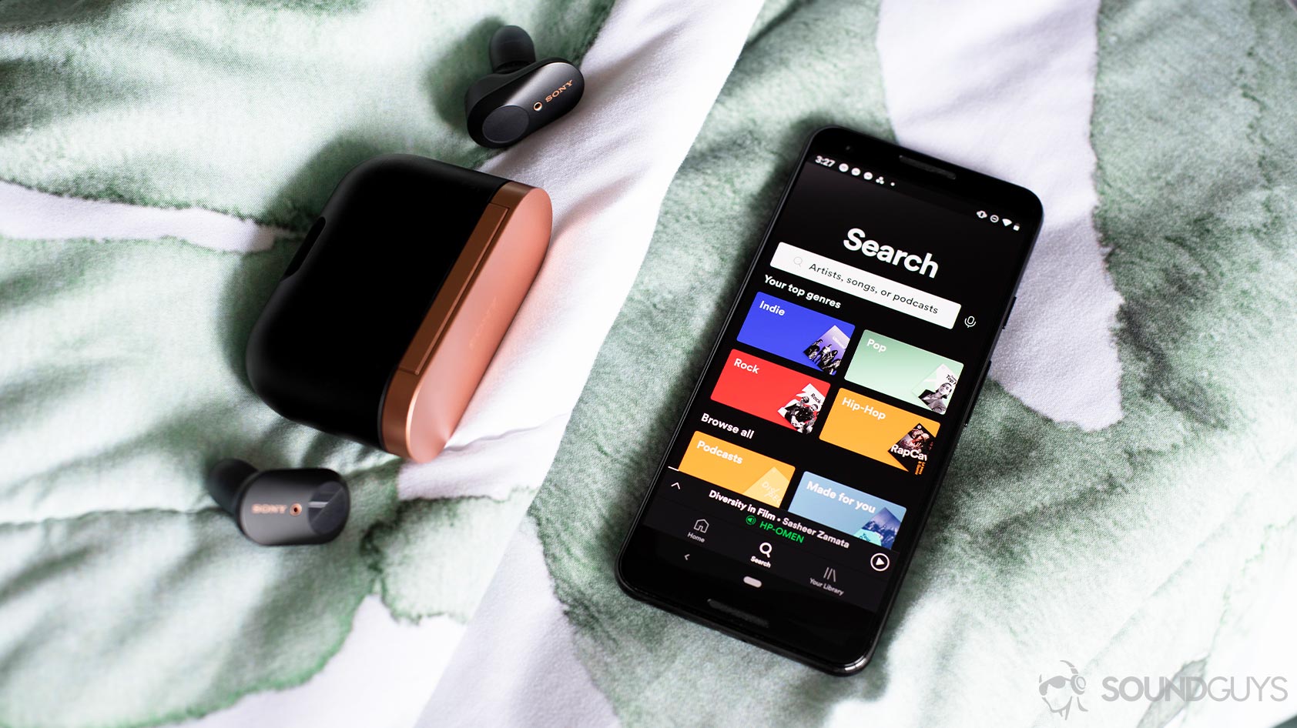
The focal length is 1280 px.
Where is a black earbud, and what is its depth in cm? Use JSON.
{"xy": [282, 502], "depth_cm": 31.2}
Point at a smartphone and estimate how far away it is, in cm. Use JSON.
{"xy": [834, 399], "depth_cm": 35.6}
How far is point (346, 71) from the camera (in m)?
0.37
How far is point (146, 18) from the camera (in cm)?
35.1
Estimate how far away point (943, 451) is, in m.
0.35
